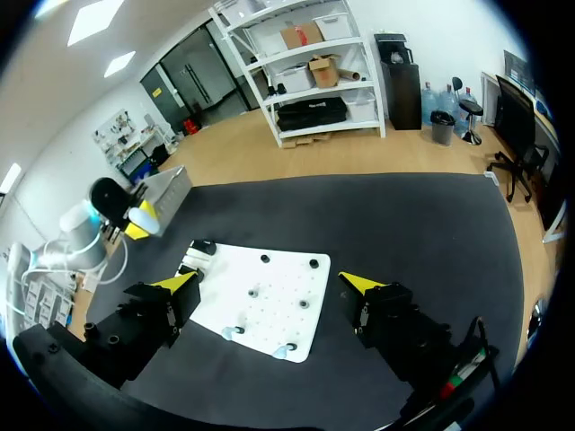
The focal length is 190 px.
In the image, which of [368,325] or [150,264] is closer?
[368,325]

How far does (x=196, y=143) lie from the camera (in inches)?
140.55

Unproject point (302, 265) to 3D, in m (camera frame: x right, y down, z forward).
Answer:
(0.040, 0.083, 0.274)

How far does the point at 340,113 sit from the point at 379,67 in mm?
760

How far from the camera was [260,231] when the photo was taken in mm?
355

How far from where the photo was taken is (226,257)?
0.34 meters

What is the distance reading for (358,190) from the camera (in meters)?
0.33

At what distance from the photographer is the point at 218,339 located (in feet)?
0.78

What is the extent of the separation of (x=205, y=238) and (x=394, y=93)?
6.382 ft

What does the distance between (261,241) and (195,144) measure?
3.88 metres

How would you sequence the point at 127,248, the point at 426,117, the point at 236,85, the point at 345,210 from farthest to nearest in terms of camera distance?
1. the point at 236,85
2. the point at 426,117
3. the point at 127,248
4. the point at 345,210

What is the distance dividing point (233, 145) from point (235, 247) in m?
2.58

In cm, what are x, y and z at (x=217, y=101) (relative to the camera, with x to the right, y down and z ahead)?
(-123.7, -232.8, 350.6)

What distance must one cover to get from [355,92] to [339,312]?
200.1 centimetres

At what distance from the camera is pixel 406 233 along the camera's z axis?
0.24 metres

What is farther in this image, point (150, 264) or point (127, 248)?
point (127, 248)

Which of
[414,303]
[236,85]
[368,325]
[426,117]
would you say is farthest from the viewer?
[236,85]

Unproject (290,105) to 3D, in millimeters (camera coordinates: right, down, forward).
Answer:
(170, -1153, 1879)

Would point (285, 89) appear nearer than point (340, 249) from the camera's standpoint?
No

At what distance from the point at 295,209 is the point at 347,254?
0.14m

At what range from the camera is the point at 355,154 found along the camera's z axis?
154.5 cm

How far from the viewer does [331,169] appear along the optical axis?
5.037 ft

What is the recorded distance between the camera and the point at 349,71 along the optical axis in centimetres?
132.3
